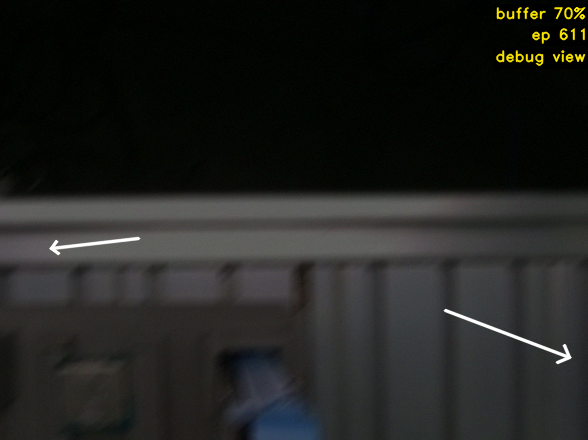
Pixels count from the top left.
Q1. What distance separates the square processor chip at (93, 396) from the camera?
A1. about 24.8 centimetres

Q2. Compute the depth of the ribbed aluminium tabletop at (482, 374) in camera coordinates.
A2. about 29.7 centimetres

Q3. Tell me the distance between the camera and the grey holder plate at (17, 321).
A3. about 25.6 centimetres

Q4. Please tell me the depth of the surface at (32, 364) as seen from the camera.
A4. about 24.9 centimetres

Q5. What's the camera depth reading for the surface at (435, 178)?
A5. about 118.0 centimetres

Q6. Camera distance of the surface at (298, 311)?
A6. about 29.0 centimetres

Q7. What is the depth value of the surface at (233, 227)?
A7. about 28.4 centimetres

